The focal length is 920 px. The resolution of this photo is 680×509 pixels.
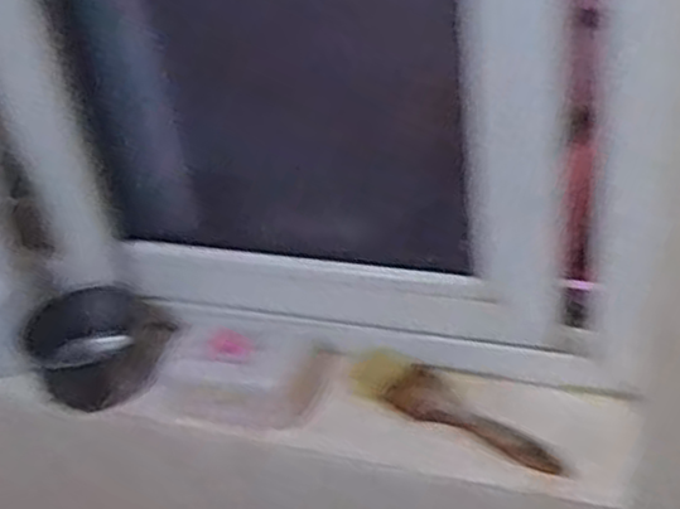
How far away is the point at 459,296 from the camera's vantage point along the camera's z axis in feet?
2.30

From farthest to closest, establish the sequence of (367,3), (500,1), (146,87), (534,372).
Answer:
(367,3) → (146,87) → (534,372) → (500,1)

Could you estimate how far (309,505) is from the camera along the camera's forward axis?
28.99 inches

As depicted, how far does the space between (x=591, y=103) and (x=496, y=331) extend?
19.5cm

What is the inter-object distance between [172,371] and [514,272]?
0.28 m

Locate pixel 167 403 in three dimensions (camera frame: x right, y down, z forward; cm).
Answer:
(-14.0, 12.1, 74.4)

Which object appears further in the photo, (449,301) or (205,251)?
(205,251)

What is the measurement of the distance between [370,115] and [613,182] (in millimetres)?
338

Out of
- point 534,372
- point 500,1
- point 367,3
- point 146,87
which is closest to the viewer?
point 500,1

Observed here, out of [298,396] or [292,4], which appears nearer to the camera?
[298,396]

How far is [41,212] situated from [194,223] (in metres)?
0.14

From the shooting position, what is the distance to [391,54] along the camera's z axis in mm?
880

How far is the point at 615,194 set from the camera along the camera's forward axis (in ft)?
1.96

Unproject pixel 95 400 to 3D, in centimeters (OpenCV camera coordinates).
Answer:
(-20.0, 11.9, 75.1)

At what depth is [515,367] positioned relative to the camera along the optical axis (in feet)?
2.30

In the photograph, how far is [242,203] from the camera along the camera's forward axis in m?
0.85

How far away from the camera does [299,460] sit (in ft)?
2.30

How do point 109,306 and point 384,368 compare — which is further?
point 109,306

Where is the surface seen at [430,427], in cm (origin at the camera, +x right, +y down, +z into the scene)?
(6.6, 12.8, 67.9)

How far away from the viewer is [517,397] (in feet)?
2.32

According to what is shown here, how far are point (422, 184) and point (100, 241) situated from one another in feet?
1.05

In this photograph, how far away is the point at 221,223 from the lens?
850 millimetres

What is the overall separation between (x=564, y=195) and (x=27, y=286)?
0.45 meters
